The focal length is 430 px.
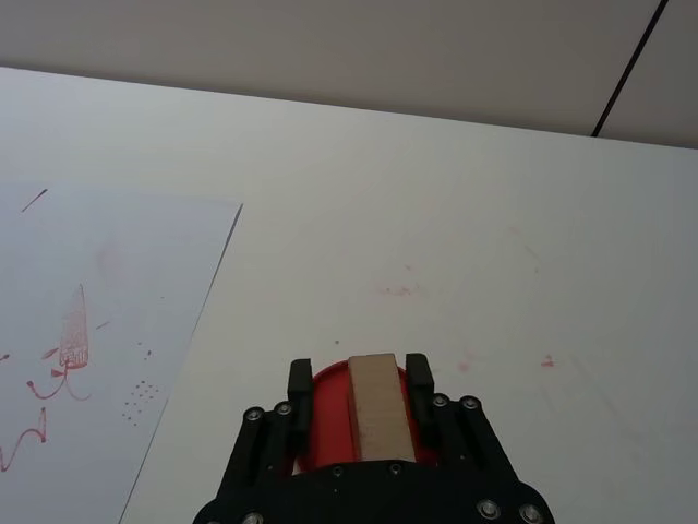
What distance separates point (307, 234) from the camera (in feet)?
0.89

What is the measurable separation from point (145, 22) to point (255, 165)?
163mm

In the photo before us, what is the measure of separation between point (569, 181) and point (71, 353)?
0.33 meters

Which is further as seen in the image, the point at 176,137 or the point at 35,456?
the point at 176,137

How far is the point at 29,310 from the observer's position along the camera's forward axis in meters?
0.23

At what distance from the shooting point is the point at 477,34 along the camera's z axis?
0.33 metres

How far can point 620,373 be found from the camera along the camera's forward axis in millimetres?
223

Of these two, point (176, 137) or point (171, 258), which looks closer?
point (171, 258)

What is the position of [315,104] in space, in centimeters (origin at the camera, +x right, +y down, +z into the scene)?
(-3.2, -14.1, 38.1)

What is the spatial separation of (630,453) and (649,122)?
29.2 cm

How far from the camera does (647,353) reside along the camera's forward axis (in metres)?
0.23

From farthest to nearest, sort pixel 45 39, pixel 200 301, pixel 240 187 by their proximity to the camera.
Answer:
pixel 45 39, pixel 240 187, pixel 200 301

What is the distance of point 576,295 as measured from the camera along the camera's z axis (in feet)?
0.83

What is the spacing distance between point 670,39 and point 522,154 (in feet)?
0.43

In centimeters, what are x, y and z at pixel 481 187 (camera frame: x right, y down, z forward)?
(9.3, -5.3, 30.5)

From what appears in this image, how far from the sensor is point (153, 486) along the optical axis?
178 millimetres

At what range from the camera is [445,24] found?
32.4 centimetres
